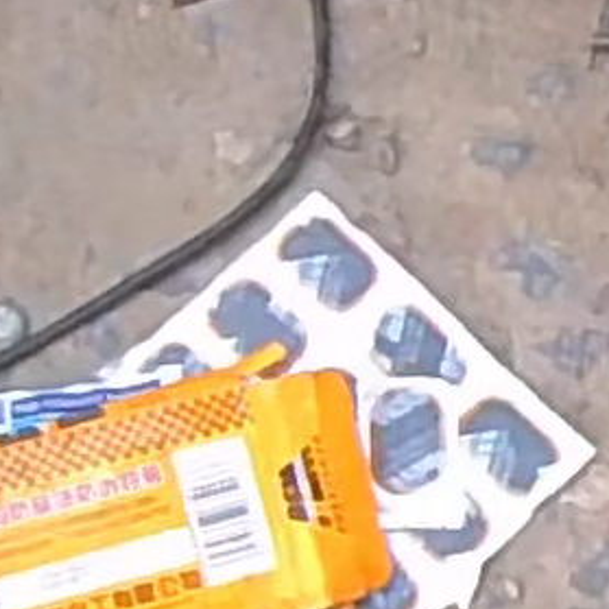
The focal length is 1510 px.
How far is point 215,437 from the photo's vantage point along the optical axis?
0.44m

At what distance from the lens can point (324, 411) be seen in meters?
0.45

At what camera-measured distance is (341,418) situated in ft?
1.49

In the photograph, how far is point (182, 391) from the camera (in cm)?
44.6

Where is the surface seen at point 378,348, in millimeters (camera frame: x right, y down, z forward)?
(24, 14, 479)

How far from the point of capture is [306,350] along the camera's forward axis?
18.83 inches

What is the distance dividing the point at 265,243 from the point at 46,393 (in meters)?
0.09

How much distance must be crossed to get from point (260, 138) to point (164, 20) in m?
0.05

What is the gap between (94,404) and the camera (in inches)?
17.69

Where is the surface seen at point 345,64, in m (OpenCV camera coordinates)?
(0.014, -0.079, 0.513)

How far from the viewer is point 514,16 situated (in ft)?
1.71

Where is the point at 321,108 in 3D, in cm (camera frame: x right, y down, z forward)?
(0.6, -6.4, 50.7)

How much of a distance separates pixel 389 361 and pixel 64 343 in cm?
10.4

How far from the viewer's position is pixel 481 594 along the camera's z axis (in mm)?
459

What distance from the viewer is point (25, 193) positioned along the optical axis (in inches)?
19.70

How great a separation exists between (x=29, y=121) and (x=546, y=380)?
19.1cm

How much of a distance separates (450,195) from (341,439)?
0.10 meters

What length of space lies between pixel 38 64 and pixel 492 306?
17.2 centimetres
